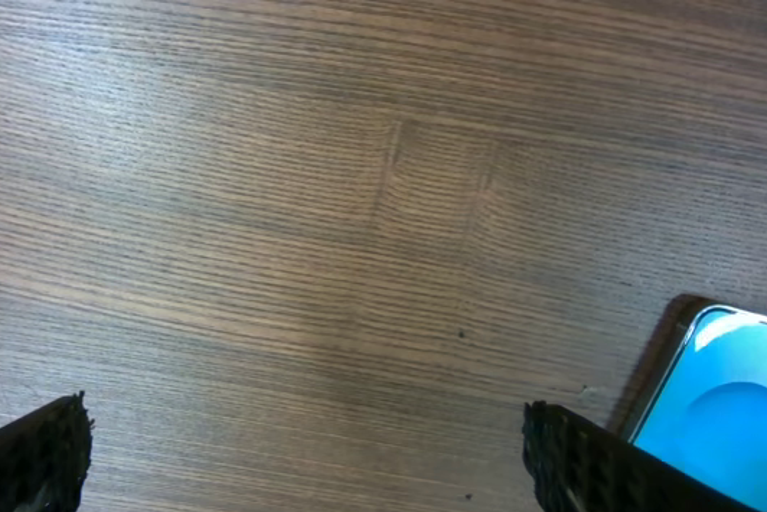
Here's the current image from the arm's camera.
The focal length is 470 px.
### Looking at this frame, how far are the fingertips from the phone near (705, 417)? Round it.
Roughly 19 cm.

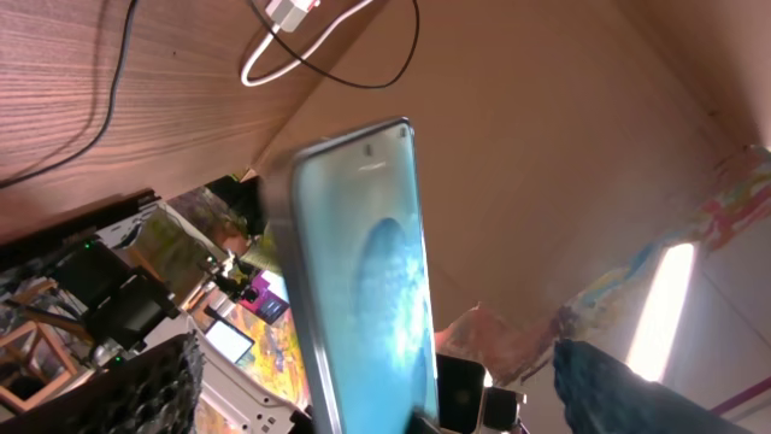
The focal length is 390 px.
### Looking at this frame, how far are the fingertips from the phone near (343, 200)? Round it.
Roughly 4 cm.

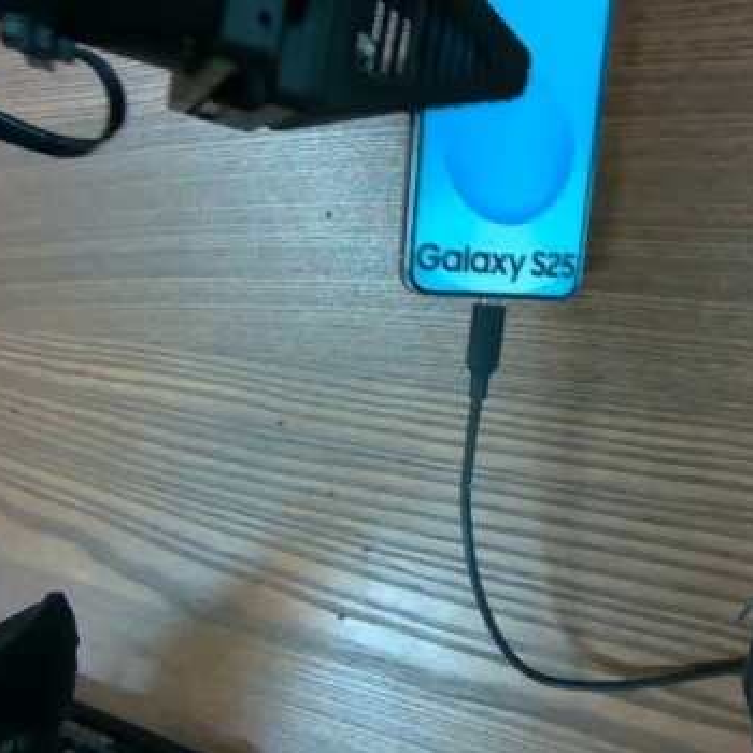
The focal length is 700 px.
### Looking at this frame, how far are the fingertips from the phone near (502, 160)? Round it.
Roughly 18 cm.

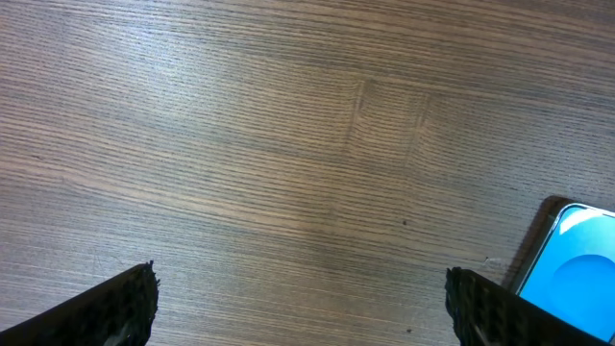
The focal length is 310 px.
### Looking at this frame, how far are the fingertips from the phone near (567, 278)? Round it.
Roughly 19 cm.

